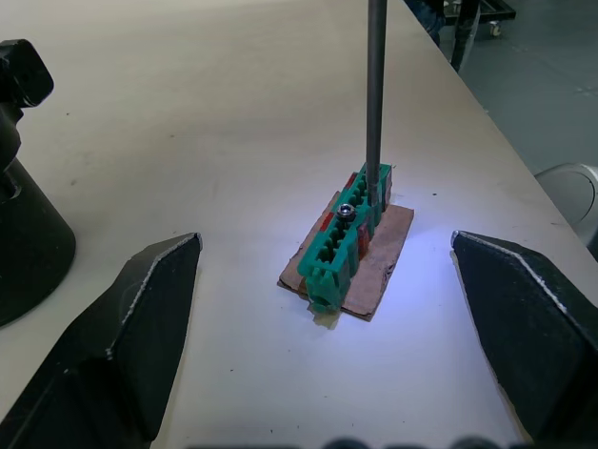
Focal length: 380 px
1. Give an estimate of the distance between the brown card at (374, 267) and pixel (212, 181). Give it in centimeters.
6.9cm
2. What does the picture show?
A green connector-like block with a screw on it sits on a piece of brown cardboard on a pale table, with a thin dark rod over it and black gripper fingers on either side.
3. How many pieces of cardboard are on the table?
There is one piece of cardboard on the table.
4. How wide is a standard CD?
A standard CD is 12 centimetres across.
